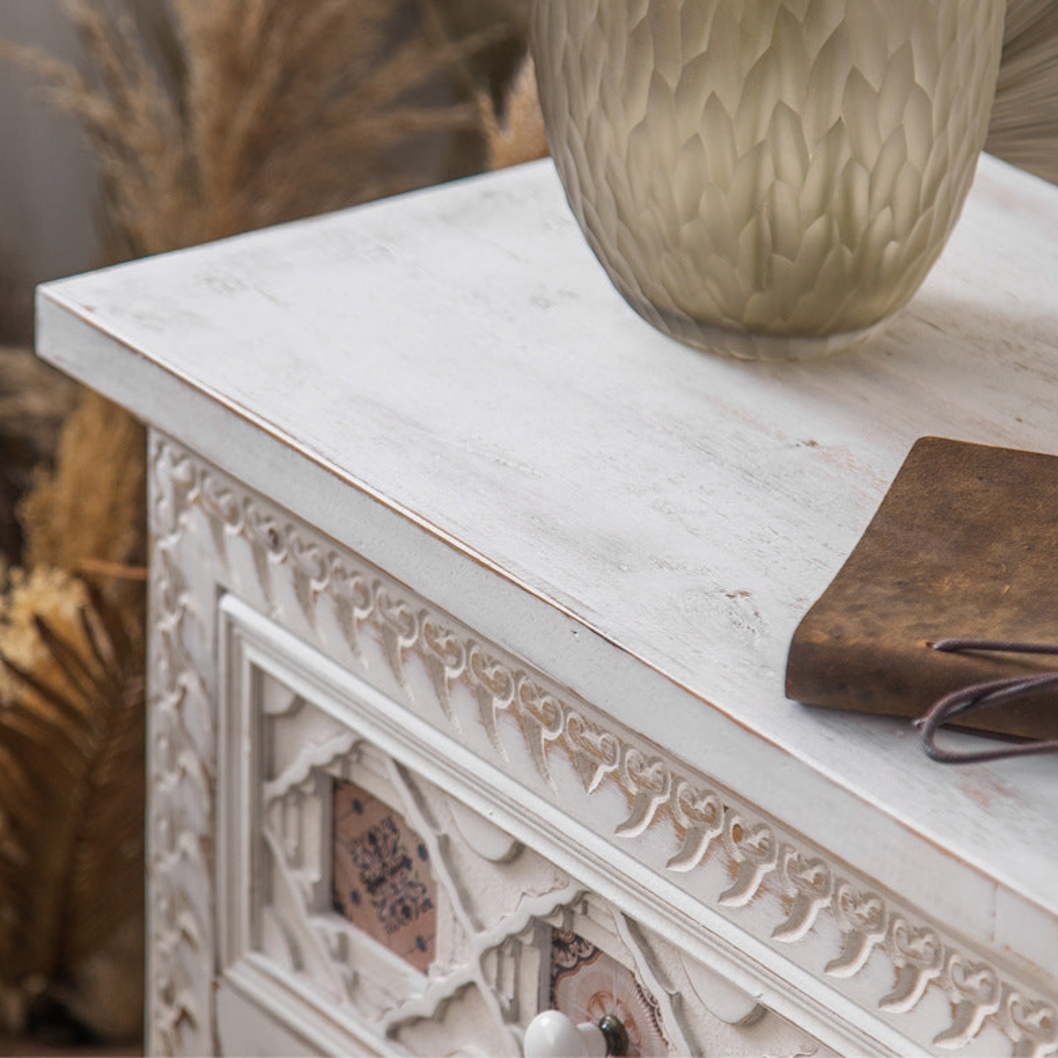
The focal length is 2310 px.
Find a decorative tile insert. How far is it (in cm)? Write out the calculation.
Pixel: (383, 876)
Endpoints: (344, 782), (422, 972)
Size in pixels = √((422 − 344)² + (972 − 782)²) = 205 px
Real size ≈ 6.5 cm
Depth = focal length × real size / size in pixels = 2310 × 6.5 / 205 = 73.2 cm
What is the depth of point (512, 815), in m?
0.672
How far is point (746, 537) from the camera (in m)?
0.647
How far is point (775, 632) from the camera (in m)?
0.616
